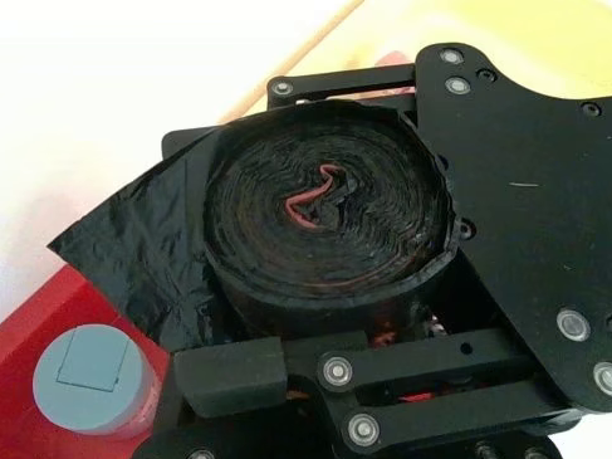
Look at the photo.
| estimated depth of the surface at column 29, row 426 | 11 in |
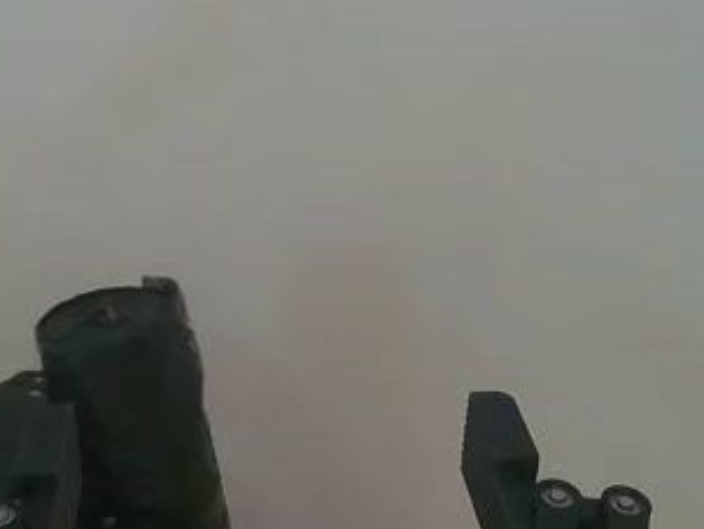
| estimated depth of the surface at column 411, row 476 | 17 in |
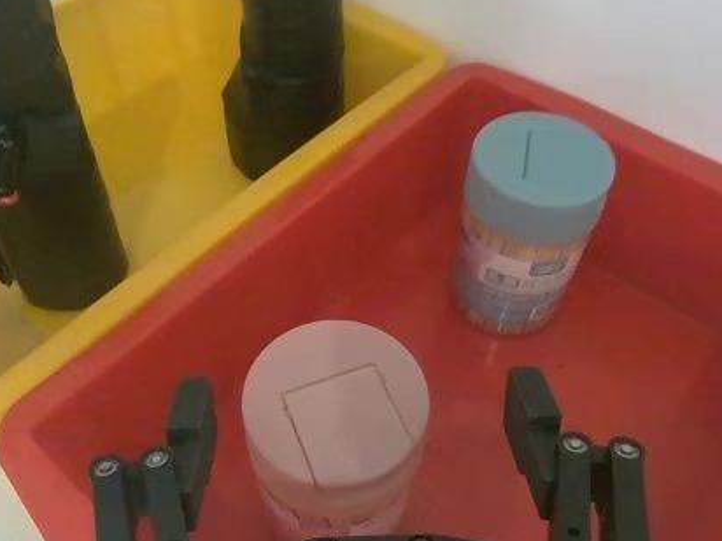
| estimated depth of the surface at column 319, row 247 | 10 in |
